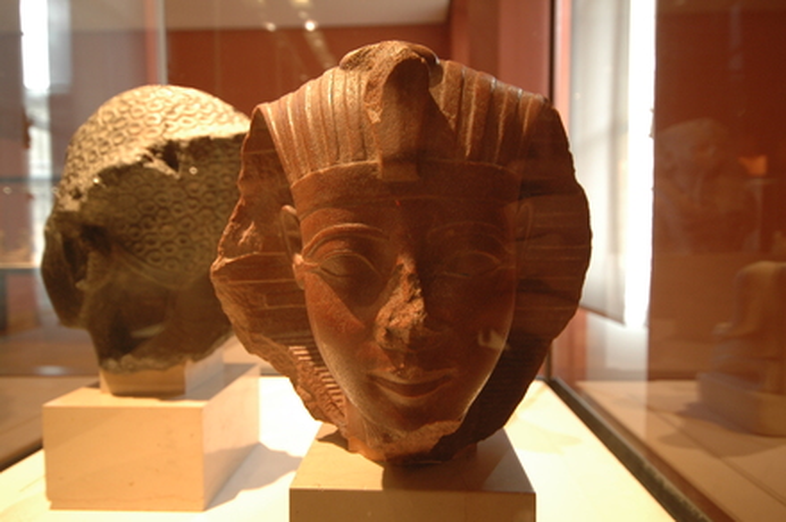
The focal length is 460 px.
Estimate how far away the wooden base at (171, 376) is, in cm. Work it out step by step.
Edge pixels: (100, 388), (223, 365)
Actual span ≈ 12.3 cm
Span in pixels = sqrt((223 - 100)^2 + (388 - 365)^2) = 125 px
Distance from the camera = focal length * actual span / span in pixels = 460 * 12.3 / 125 = 45.3 cm
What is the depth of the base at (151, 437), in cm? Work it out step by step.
Edge pixels: (43, 444), (260, 432)
Actual span ≈ 21.2 cm
Span in pixels = sqrt((260 - 43)^2 + (444 - 432)^2) = 217 px
Distance from the camera = focal length * actual span / span in pixels = 460 * 21.2 / 217 = 44.9 cm
